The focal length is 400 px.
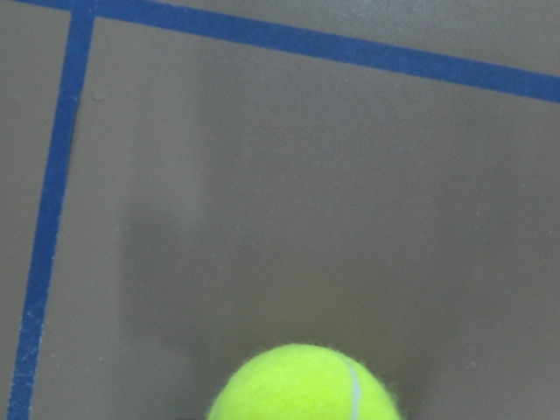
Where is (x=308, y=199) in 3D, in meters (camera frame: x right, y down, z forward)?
(0.012, -0.004, 0.170)

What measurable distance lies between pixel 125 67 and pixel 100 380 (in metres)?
0.136

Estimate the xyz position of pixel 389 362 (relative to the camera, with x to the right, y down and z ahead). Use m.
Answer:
(0.047, 0.067, 0.174)

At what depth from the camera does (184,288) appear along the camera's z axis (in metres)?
0.174

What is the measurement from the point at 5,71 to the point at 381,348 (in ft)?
0.652

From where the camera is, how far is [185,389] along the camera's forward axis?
0.178 meters

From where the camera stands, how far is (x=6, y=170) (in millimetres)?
173

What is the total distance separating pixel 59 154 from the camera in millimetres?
171

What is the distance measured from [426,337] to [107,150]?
158 mm

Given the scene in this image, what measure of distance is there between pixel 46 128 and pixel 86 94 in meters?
0.022

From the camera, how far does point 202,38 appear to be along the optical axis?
0.544 feet

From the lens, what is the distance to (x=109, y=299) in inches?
6.91

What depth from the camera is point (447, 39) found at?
163mm

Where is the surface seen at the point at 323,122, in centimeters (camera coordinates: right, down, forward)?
(1.8, -3.5, 16.7)

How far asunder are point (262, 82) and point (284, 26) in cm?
2.4

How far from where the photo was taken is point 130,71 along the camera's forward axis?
168mm

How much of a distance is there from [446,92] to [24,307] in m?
0.203

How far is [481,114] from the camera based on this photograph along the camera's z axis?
0.164 meters
